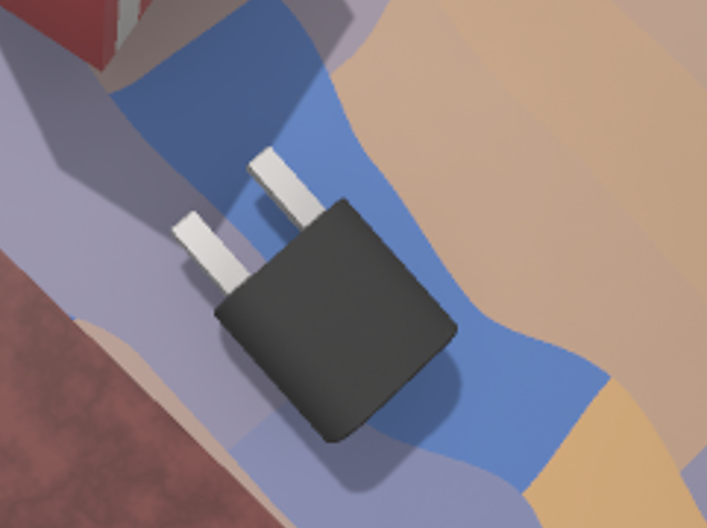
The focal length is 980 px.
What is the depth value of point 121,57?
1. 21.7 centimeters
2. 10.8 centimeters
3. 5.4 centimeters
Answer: 1.
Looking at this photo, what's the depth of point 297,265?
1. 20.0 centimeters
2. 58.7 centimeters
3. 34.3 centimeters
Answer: 1.
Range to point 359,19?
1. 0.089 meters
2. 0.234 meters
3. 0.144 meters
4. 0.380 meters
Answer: 2.
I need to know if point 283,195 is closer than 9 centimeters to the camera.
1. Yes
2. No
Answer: 2.
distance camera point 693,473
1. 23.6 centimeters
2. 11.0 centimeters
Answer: 1.
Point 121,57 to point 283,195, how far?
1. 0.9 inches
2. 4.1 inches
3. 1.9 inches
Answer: 3.
